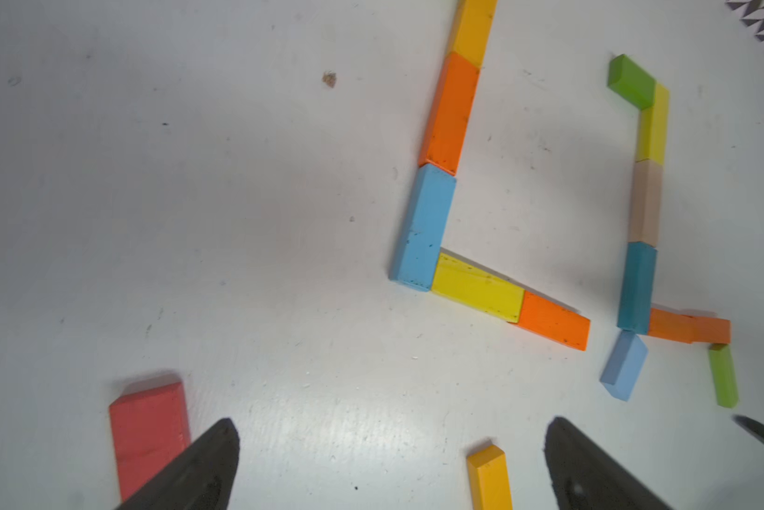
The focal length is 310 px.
the blue block located at (417,250) width estimate	32 millimeters.
the blue block located at (417,250) to the green block located at (632,82) dist	323 millimeters.
larger by longest dimension, the green block located at (632,82) vs the orange block located at (454,96)	The orange block.
the green block located at (632,82) camera distance	344 millimeters.
the blue block located at (417,250) measured length	87 millimeters.
